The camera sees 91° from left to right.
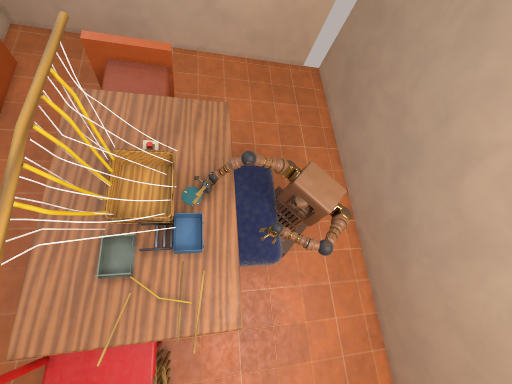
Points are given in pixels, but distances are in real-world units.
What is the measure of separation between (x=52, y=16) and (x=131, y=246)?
2771 millimetres

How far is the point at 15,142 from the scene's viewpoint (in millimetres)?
856

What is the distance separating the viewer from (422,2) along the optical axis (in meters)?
1.966

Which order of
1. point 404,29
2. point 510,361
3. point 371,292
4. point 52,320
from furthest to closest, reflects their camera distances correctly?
point 371,292, point 404,29, point 510,361, point 52,320

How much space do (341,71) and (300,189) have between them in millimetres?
2104

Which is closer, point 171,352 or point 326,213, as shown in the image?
point 326,213

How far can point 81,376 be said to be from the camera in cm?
134.0

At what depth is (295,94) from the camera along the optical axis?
323.8 centimetres

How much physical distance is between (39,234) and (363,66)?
118.99 inches

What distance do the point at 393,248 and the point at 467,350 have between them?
0.807 meters

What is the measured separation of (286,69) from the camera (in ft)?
11.062

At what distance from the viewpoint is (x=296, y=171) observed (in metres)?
1.692

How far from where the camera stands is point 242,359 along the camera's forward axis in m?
2.004

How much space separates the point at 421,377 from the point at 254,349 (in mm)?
1298

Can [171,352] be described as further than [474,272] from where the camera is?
Yes

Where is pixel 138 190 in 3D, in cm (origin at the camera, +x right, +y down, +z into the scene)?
(-72.8, -0.9, 157.1)

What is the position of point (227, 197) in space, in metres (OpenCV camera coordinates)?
(-0.193, 0.037, 1.714)

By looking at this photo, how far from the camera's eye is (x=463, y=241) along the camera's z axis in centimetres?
166.0

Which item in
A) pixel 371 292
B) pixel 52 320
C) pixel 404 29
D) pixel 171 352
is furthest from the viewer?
pixel 371 292

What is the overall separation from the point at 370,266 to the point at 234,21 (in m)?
2.983

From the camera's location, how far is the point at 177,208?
1.604 meters

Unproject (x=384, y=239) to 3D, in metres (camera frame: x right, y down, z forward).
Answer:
(1.180, 0.436, 2.329)
